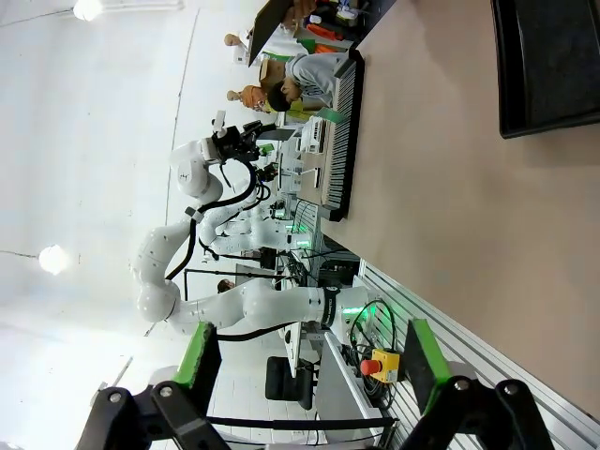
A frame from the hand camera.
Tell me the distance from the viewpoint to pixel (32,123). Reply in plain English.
In camera coordinates, pixel (32,123) has a depth of 4.23 meters.
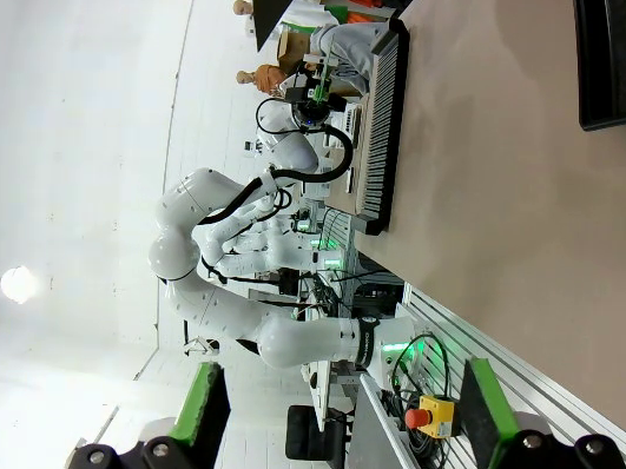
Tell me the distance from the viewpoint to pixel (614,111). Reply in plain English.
In camera coordinates, pixel (614,111) has a depth of 0.26 meters.
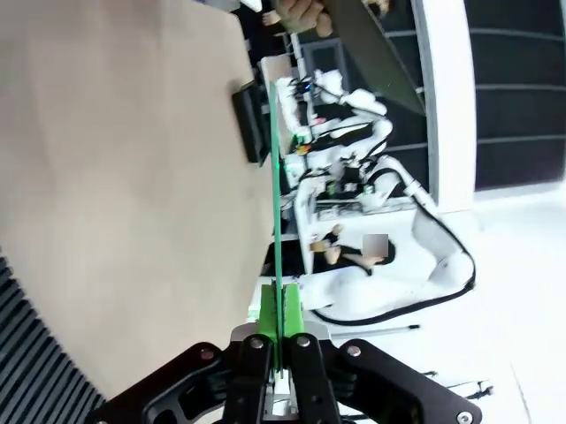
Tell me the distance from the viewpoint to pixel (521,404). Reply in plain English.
In camera coordinates, pixel (521,404) has a depth of 2.04 meters.
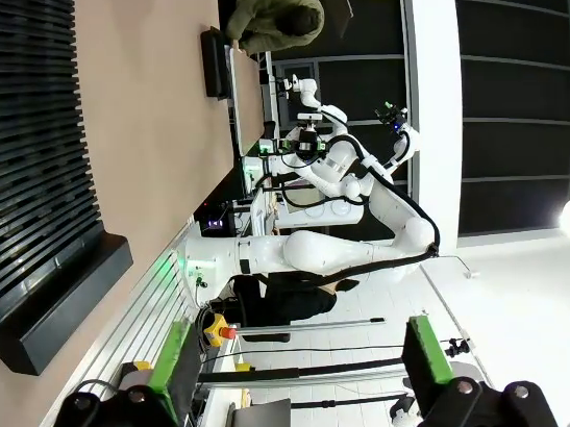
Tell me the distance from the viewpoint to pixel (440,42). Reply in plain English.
In camera coordinates, pixel (440,42) has a depth of 4.23 meters.
